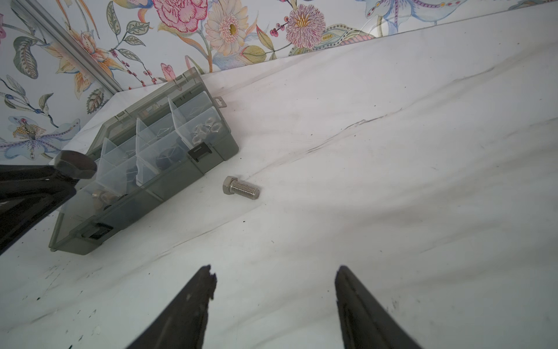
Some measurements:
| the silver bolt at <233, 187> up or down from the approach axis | Down. |
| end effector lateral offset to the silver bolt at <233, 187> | Left: 5.0 cm. |
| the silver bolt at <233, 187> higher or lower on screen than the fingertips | Higher. |
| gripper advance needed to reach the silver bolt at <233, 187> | 16.7 cm. |
